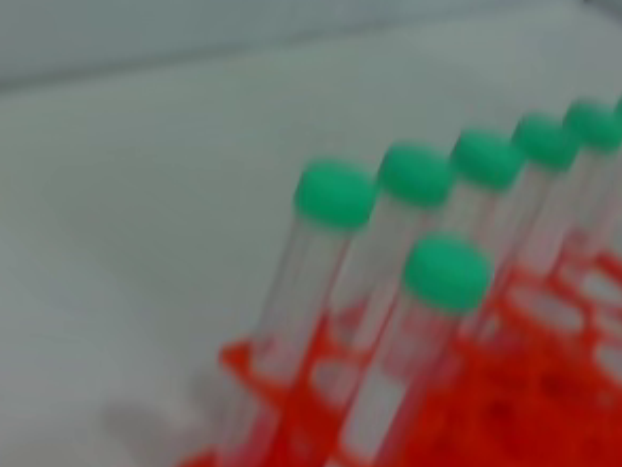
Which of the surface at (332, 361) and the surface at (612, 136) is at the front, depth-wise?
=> The surface at (332, 361).
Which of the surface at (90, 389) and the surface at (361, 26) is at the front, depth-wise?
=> The surface at (90, 389).
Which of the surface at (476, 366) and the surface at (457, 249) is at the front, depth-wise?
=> The surface at (457, 249).
